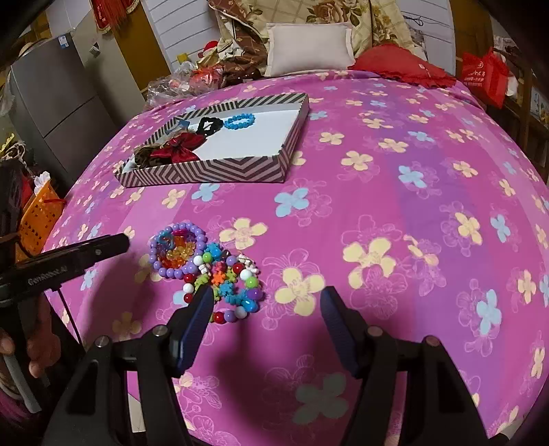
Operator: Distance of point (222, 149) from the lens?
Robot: 317 millimetres.
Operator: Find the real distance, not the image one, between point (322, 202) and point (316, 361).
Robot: 144 millimetres.
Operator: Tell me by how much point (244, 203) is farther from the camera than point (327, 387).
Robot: 120 millimetres.
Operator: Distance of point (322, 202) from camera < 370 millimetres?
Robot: Yep.
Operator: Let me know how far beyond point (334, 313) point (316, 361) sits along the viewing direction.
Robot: 28 millimetres.
